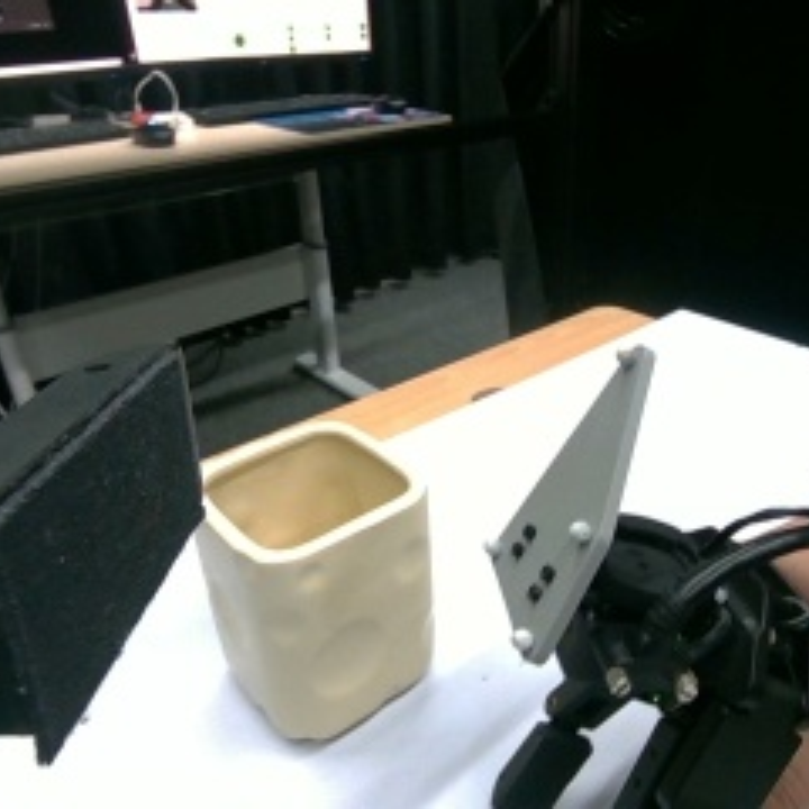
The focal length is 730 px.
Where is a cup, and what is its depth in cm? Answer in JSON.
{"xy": [318, 591], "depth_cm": 27.1}
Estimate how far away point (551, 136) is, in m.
1.555
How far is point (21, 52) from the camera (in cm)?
135.0
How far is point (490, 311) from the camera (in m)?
2.495
